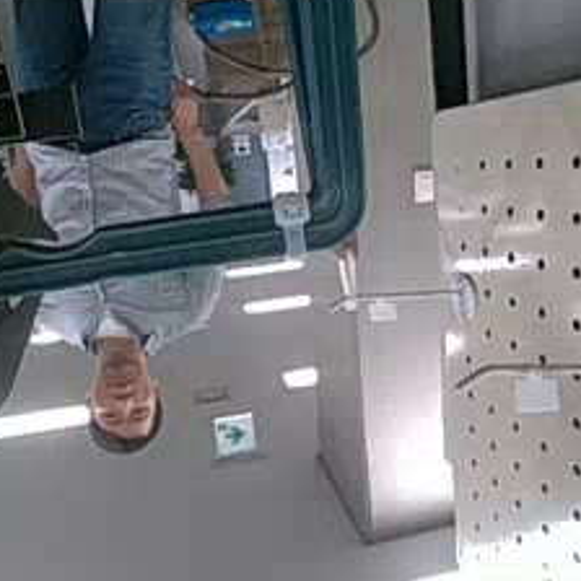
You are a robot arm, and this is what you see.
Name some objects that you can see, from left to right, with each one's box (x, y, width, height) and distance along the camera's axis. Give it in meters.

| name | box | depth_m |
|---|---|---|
| green exit sign | [213, 412, 46, 47] | 3.494 |
| metal pegboard hook | [329, 272, 148, 52] | 0.415 |

